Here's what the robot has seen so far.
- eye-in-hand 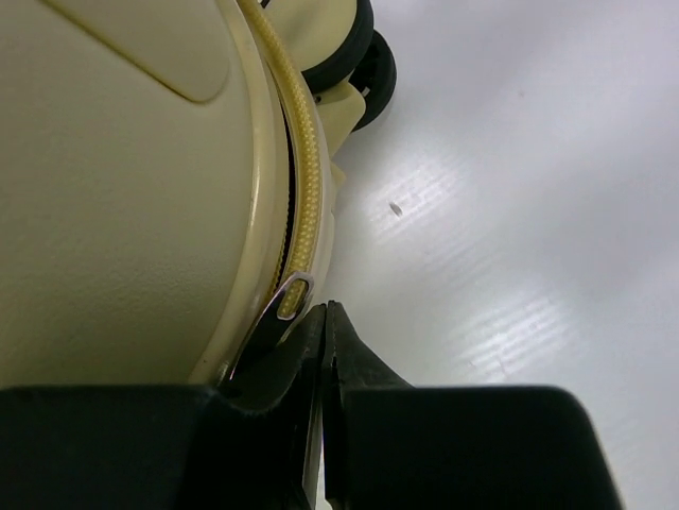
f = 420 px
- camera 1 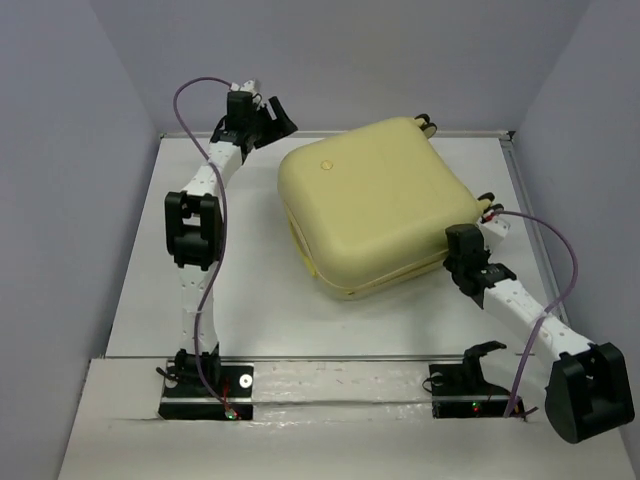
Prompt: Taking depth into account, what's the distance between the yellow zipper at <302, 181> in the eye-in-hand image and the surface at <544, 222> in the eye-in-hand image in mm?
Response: About 133 mm

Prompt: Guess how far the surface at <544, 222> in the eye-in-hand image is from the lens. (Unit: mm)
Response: About 203 mm

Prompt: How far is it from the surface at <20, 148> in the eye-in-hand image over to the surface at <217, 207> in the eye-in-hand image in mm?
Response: About 42 mm

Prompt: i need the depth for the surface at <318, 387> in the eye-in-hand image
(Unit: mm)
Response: About 88 mm

